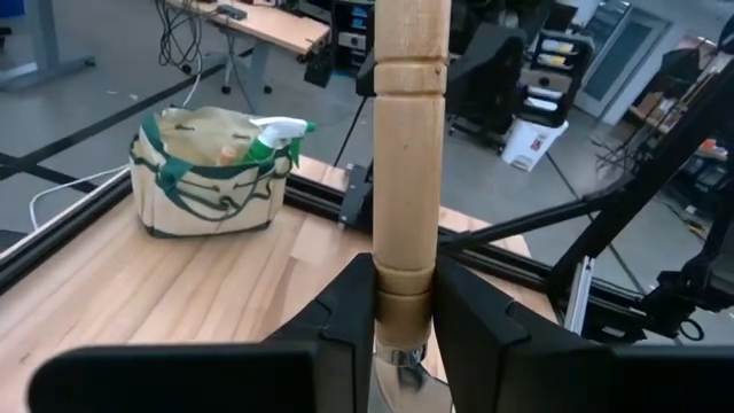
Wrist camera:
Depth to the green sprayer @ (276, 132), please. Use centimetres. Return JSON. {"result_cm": 52.3}
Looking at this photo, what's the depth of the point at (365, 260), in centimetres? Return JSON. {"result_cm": 9.9}
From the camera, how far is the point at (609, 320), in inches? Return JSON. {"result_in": 27.5}
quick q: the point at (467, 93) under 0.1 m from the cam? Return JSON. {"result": false}
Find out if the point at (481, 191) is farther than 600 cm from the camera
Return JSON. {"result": false}
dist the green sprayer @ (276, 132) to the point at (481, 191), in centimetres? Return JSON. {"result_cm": 273.1}
